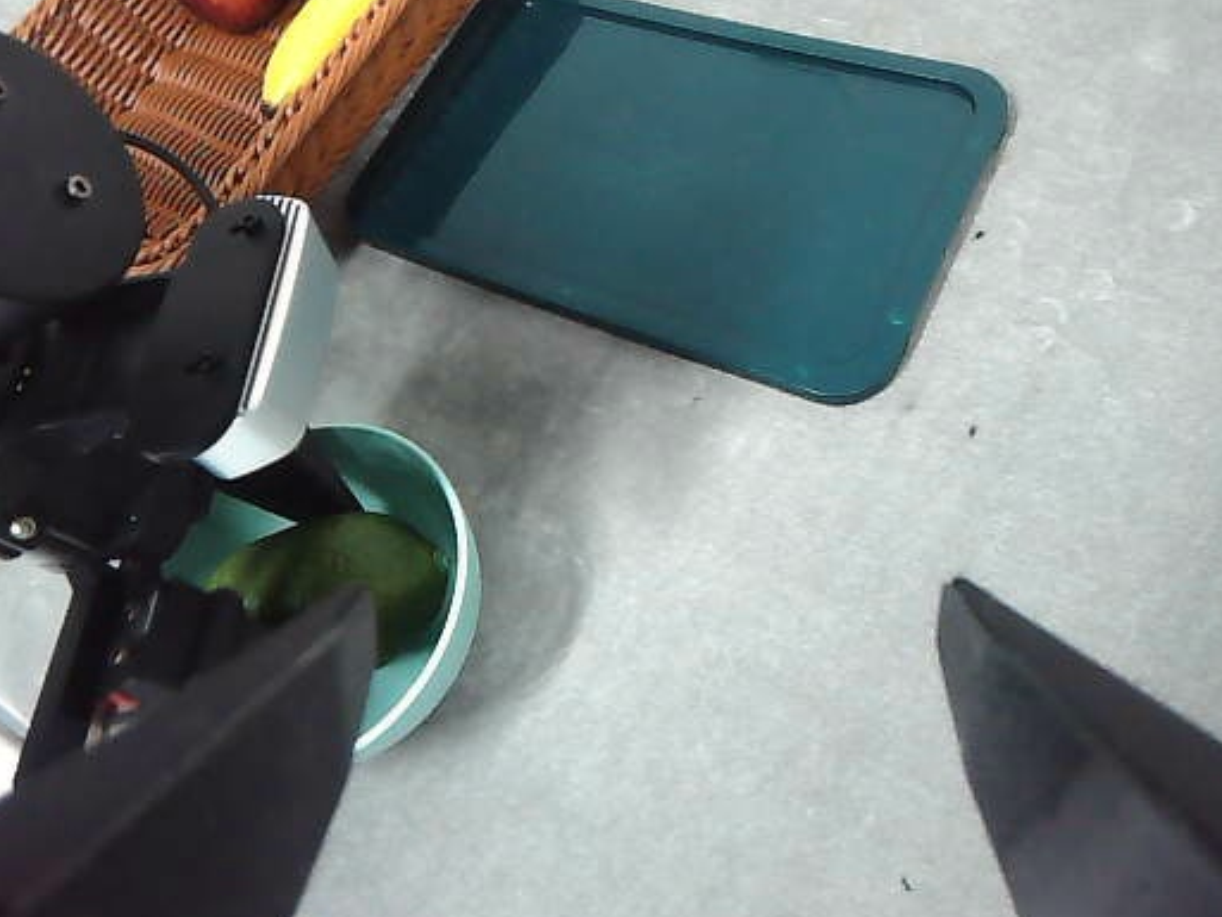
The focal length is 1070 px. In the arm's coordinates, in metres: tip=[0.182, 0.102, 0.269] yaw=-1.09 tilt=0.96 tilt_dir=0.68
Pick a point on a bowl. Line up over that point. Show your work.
Bowl: at (453, 615)
Going straight down, the gripper lands at: (876, 878)
Gap right in the picture ≈ -0.117 m
Gap up in the picture ≈ 0.070 m
Picture right, in the arm's axes = (cos(yaw), sin(yaw)) = (cos(-1.09), sin(-1.09)) = (0.462, -0.887)
Picture up, in the arm's axes = (-sin(yaw), cos(yaw)) = (0.887, 0.462)
Move = gap right × picture right + gap up × picture up = -0.117 × (0.462, -0.887) + 0.070 × (0.887, 0.462) = (0.008, 0.136) m
Goal = tip + move = (0.182, 0.102) + (0.008, 0.136) = (0.190, 0.238) m
Distance to move = √(0.008² + 0.136²) = 0.136 m
Lined up already (within 0.02 m)? 0.136 ≥ 0.02, so no
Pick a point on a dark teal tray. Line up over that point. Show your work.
Dark teal tray: at (684, 186)
Going straight down, the gripper lands at: (876, 878)
Gap right in the picture ≈ -0.051 m
Gap up in the picture ≈ 0.269 m
Picture right, in the arm's axes = (cos(yaw), sin(yaw)) = (cos(-1.09), sin(-1.09)) = (0.462, -0.887)
Picture up, in the arm's axes = (-sin(yaw), cos(yaw)) = (0.887, 0.462)
Move = gap right × picture right + gap up × picture up = -0.051 × (0.462, -0.887) + 0.269 × (0.887, 0.462) = (0.215, 0.170) m
Goal = tip + move = (0.182, 0.102) + (0.215, 0.170) = (0.397, 0.272) m
Distance to move = √(0.215² + 0.170²) = 0.274 m
Lined up already (within 0.02 m)? 0.274 ≥ 0.02, so no
